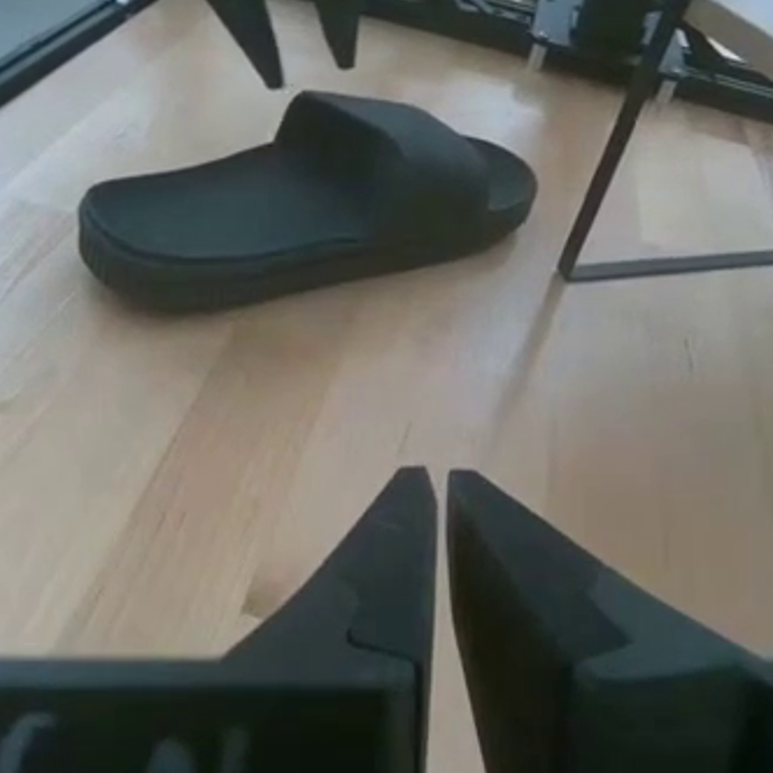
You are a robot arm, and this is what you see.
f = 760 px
Prompt: Which direction and how far sideways to align the fingertips with the strap? Give it in cm. A rough figure will do.
Response: I need to move sideways to line up with the strap, and the move is 1cm left.

Prompt: how far ahead along the gripper direction is the strap
Give it in cm. A rough figure will do.
Response: The forward offset of the strap from the gripper's fingertips along the tool axis is 26cm.

